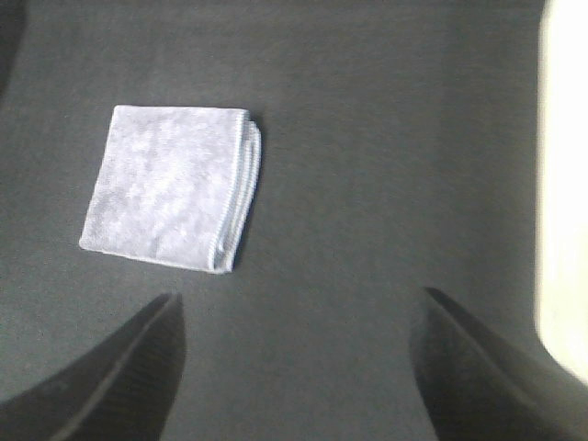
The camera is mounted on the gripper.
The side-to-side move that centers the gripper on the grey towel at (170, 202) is 5 inches left.
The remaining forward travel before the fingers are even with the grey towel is 13 inches.
